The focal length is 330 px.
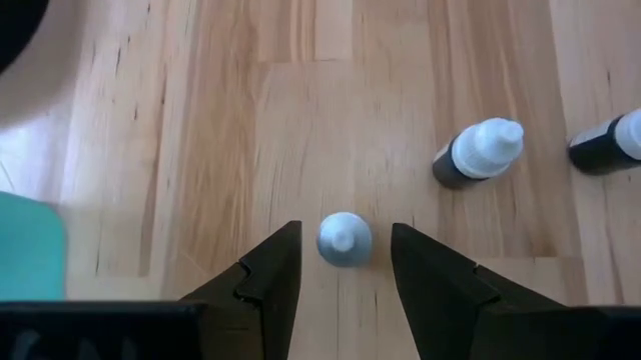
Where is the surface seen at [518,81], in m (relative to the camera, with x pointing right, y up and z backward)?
(0.084, 0.044, -0.138)

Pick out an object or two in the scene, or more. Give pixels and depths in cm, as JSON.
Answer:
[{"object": "small white-capped food coloring bottle", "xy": [345, 240], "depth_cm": 10.3}]

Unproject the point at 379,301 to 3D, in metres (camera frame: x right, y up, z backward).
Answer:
(0.022, -0.047, -0.128)

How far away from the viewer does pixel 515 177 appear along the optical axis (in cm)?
13.1

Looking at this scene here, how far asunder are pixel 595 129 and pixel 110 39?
0.217 metres

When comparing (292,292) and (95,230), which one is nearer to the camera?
(292,292)

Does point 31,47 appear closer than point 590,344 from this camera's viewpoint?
No

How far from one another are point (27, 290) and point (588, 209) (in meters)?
0.222

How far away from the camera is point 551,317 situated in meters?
0.044

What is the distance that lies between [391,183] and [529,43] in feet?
0.286

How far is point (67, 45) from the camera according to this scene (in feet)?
0.524

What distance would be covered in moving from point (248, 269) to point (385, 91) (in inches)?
4.02

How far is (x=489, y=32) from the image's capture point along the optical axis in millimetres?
142

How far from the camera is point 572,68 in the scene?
0.137 meters

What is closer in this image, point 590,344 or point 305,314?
point 590,344

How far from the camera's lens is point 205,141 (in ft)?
0.476

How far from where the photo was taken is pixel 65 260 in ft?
0.463

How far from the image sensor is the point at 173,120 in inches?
5.83
